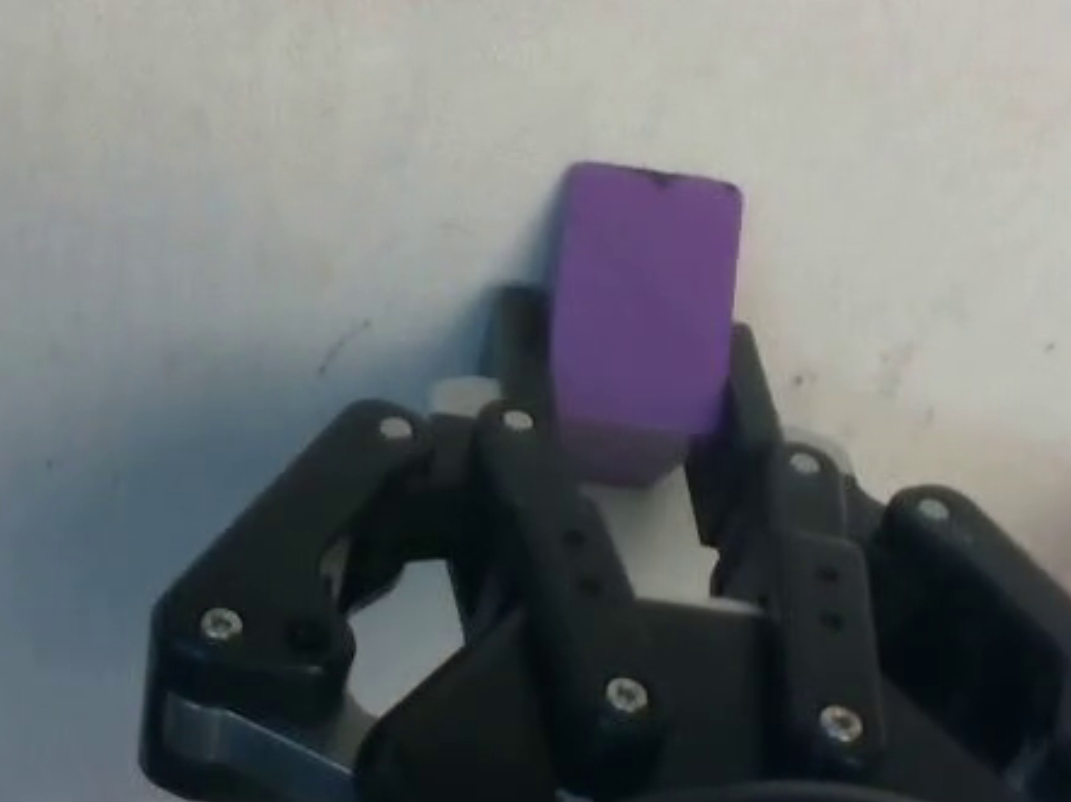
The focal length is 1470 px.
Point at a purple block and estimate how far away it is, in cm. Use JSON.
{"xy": [645, 323], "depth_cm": 23.9}
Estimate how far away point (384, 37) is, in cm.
22.0
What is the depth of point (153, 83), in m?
0.22
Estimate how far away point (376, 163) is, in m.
0.23
